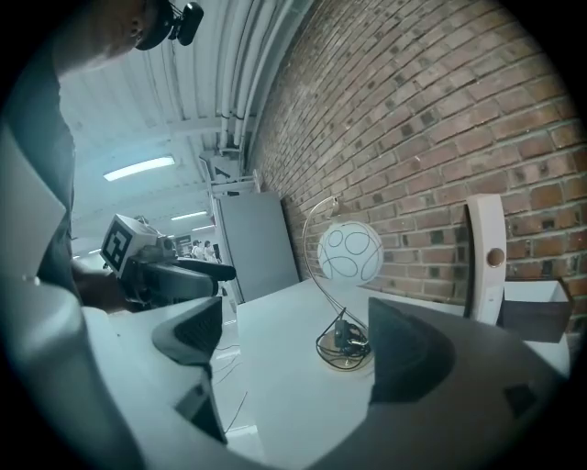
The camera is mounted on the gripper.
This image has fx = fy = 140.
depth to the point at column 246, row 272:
97.9 cm.
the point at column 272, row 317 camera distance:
58.5 cm.
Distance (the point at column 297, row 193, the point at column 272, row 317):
81.8 cm.
